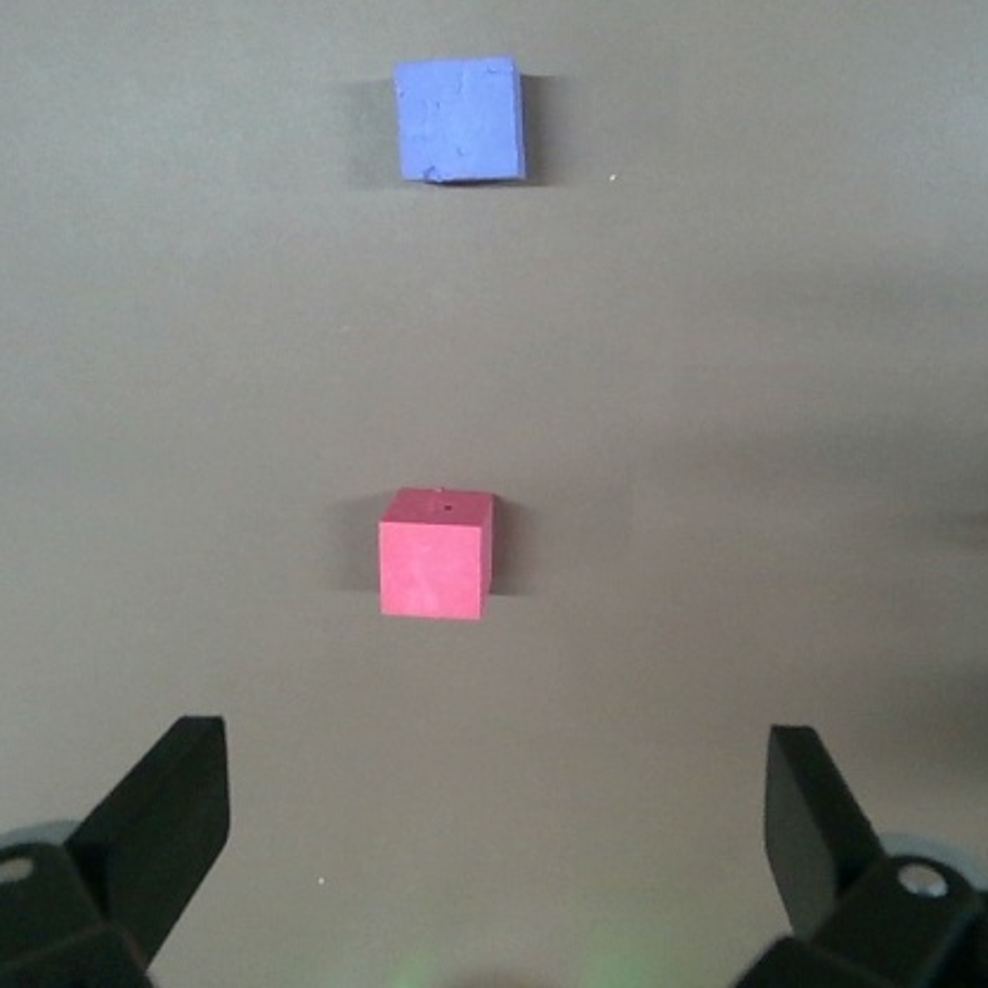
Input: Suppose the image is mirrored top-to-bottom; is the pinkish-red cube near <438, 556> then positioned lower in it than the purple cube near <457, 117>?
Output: no
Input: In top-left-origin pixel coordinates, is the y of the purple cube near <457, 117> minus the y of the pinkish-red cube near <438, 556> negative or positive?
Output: negative
